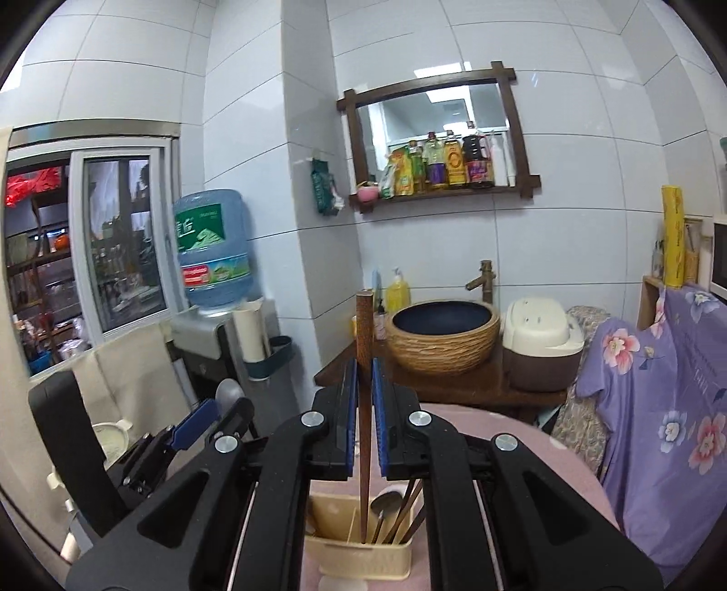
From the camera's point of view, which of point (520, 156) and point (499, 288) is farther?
point (499, 288)

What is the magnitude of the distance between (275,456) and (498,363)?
2.840ft

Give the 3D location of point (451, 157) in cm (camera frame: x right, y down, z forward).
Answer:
(31.1, -48.9, 88.4)

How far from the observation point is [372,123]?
104.0cm

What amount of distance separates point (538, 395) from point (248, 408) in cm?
70.5

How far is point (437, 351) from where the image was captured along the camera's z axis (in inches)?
28.58

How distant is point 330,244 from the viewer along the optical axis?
1.01 metres

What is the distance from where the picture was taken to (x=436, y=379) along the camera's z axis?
0.77m

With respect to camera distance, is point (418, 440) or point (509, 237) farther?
point (509, 237)

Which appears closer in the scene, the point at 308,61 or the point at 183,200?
the point at 183,200

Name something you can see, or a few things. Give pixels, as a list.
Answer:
- chopstick [363,408]

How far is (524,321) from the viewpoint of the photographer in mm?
619

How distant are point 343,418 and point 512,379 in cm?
70.9

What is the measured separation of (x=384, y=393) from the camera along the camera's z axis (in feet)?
0.30

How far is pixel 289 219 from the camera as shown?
2.802ft

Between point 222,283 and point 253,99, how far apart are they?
2.264 feet

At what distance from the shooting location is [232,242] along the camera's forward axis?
81.6cm

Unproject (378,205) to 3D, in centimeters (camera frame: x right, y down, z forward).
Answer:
(5.7, -36.8, 112.7)
